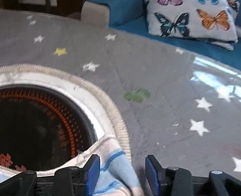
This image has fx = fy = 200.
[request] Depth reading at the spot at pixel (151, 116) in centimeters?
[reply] 22 centimeters
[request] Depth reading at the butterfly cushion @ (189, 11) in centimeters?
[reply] 112 centimeters
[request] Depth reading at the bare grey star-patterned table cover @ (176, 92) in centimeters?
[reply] 25 centimeters
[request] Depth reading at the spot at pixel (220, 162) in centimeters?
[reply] 18 centimeters
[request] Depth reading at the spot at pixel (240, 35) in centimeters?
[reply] 127 centimeters
